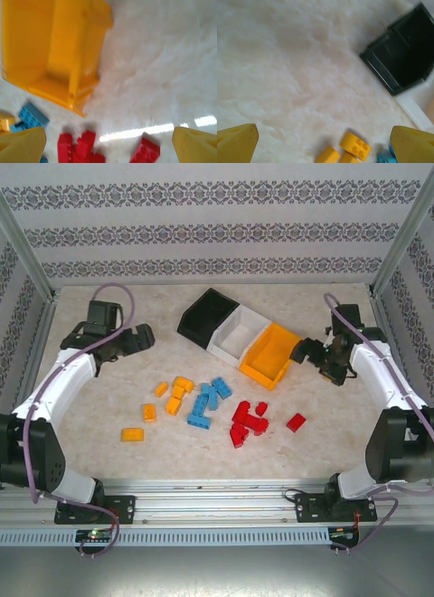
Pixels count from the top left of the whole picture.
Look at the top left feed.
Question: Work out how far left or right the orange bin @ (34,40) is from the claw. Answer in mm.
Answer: 116 millimetres to the left

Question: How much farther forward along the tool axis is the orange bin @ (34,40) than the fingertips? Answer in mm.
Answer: 146 millimetres

